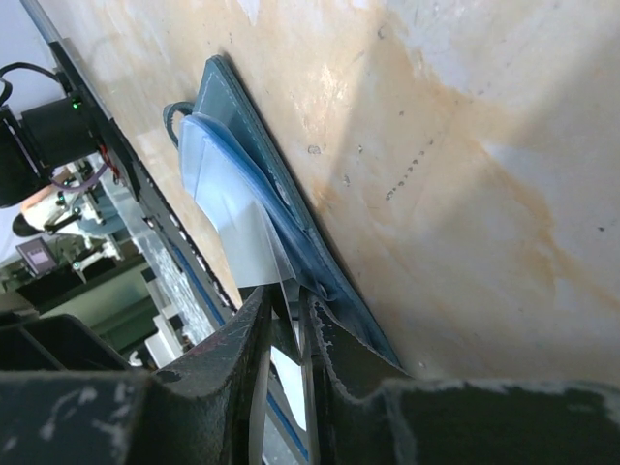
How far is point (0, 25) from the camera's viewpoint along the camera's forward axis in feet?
1.95

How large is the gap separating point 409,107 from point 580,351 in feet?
0.16

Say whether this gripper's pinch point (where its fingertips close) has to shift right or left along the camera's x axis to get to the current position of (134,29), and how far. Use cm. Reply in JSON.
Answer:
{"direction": "left", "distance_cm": 7.3}

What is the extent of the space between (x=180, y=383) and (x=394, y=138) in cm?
5.8

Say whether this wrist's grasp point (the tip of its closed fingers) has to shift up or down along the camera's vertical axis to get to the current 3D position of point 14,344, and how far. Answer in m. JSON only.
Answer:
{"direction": "down", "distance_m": 0.026}

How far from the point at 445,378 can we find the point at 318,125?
0.07 metres

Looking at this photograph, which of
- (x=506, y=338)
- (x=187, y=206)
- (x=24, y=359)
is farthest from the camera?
(x=187, y=206)

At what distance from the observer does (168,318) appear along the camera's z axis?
0.86 meters

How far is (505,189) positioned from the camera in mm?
65

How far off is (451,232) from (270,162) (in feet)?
0.20

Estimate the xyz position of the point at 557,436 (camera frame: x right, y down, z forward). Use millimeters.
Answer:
(18, 15, 31)

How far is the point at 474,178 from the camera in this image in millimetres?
69

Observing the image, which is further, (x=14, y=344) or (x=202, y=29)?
(x=14, y=344)

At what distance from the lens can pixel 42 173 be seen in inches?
16.54

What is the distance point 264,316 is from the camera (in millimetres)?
119

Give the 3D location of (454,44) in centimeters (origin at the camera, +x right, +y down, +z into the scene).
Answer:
(2.1, -2.7, 6.0)

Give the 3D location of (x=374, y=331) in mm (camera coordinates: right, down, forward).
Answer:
(19, 29, 124)

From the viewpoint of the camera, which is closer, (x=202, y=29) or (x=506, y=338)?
(x=506, y=338)

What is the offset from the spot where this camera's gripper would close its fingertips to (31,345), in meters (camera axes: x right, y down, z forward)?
(-0.109, 0.026, 0.022)

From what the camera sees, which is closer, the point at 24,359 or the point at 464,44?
the point at 464,44

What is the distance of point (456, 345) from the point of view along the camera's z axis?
0.10m

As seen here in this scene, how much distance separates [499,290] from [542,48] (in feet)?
0.14

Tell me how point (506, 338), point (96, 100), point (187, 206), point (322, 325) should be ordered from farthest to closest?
1. point (96, 100)
2. point (187, 206)
3. point (322, 325)
4. point (506, 338)

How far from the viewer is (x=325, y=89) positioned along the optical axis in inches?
3.57

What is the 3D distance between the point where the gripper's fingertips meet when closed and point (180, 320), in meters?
0.74

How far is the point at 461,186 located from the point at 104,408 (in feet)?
0.20

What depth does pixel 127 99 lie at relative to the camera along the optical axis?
280mm
